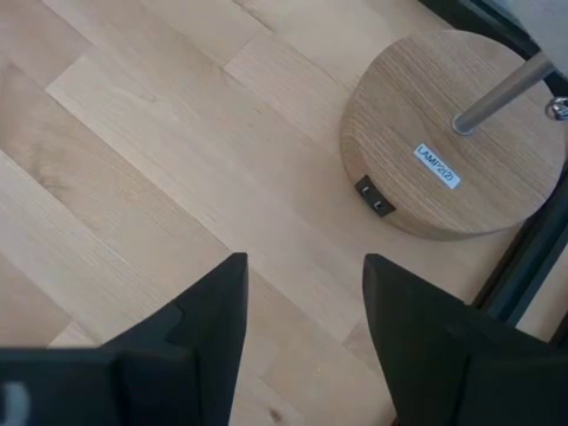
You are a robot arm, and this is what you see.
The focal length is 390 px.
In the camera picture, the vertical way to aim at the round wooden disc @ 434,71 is up.
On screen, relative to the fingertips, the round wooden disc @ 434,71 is higher.
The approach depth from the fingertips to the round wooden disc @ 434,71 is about 16.7 cm.
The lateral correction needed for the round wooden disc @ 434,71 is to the right.
